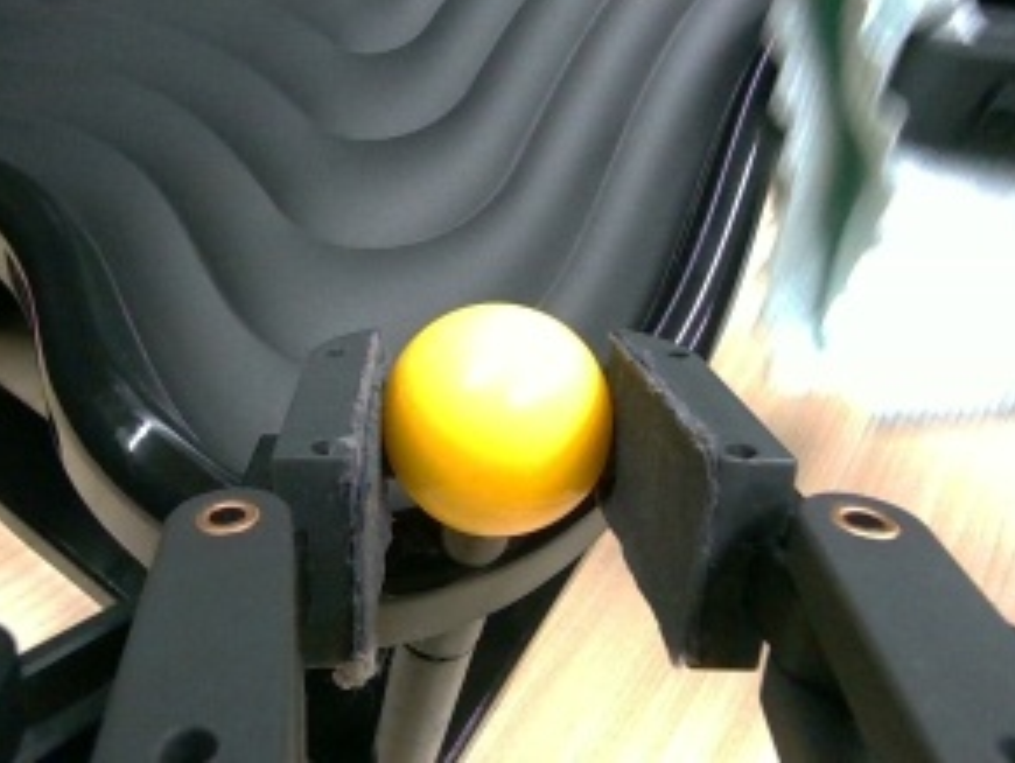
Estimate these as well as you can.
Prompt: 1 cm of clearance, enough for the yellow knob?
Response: No.

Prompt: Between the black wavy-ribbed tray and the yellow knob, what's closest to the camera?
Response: yellow knob

